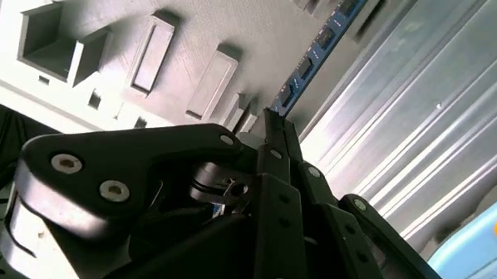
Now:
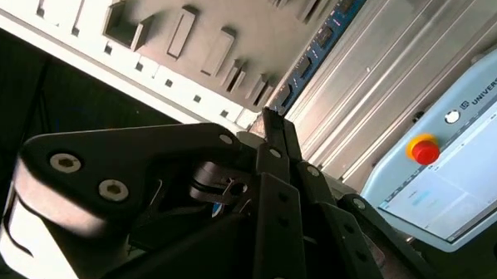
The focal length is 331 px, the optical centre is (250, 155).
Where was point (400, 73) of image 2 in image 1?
[489, 113]
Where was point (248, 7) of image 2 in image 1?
[262, 12]
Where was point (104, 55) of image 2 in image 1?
[38, 85]
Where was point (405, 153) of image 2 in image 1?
[494, 228]
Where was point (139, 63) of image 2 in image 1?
[94, 96]
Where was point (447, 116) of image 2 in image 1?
out of view
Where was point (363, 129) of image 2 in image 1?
[424, 188]
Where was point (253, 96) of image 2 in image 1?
hidden
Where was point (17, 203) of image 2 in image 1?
on the gripper
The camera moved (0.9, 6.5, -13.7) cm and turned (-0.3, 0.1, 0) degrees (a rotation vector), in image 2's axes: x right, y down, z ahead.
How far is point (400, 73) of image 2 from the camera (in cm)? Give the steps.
Match in image 1: (489, 113)
Lens distortion: small
Corrected for the turn = (489, 113) rotated by (0.3, -0.1, 0) degrees = (488, 111)
Shift in x = 488 - 400 = 88 px
Pixels from centre = 488 - 250 = 238 px
Depth = (focal length * move right - pixels from centre * move ahead) / shift = (331 * 0.9 - 238 * (-13.7)) / 88 = (297.9 - (-3260.6)) / 88 = 3558.5 / 88 = 40.4 cm
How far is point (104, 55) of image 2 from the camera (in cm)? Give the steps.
Match in image 1: (38, 85)
Lens distortion: small
Corrected for the turn = (38, 85) rotated by (0.3, -0.1, 0) degrees = (37, 83)
Shift in x = 37 - 104 = -67 px
Pixels from centre = 37 - 250 = -213 px
Depth = (focal length * move right - pixels from centre * move ahead) / shift = (331 * 0.9 - (-213) * (-13.7)) / (-67) = (297.9 - 2918.1) / (-67) = -2620.2 / (-67) = 39.1 cm
